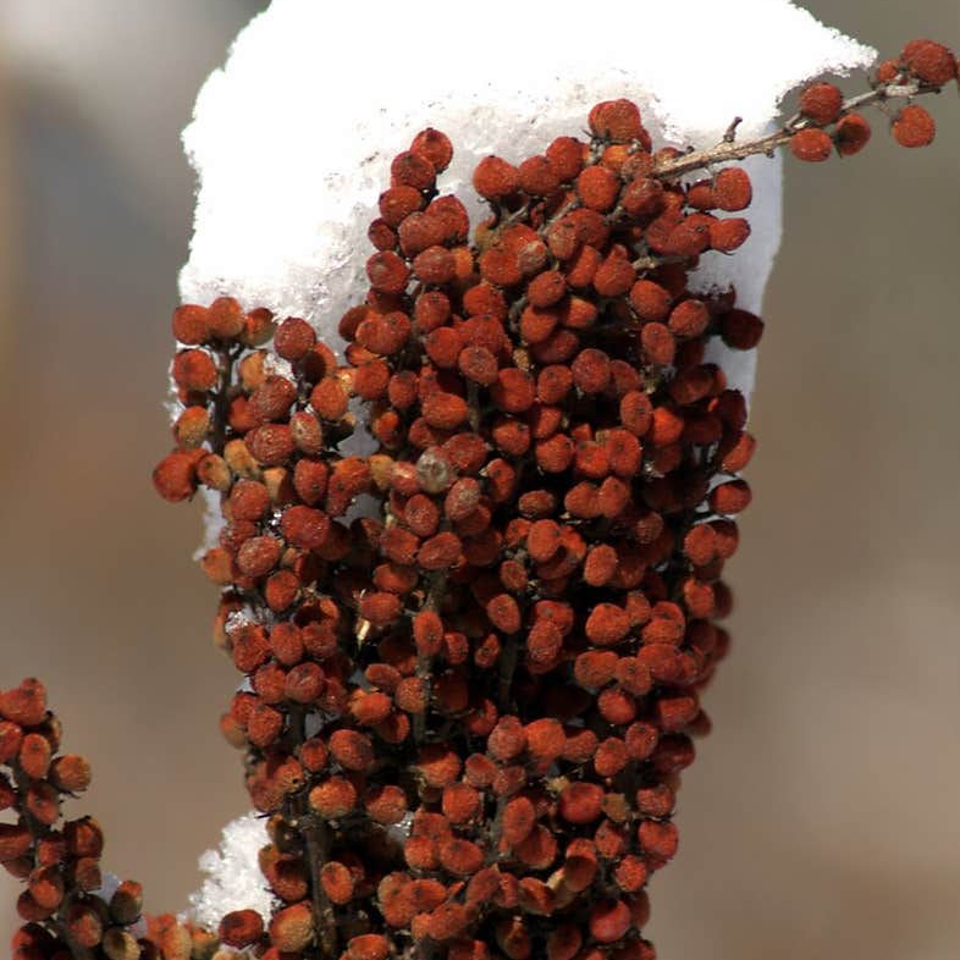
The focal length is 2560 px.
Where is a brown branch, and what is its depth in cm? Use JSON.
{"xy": [785, 131], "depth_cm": 24.9}
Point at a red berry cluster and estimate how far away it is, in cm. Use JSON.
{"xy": [435, 662], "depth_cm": 25.6}
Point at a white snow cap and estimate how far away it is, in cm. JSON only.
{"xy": [497, 32], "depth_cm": 25.8}
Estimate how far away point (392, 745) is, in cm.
26.1
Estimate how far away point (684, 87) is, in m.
0.26
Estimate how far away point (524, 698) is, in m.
0.26
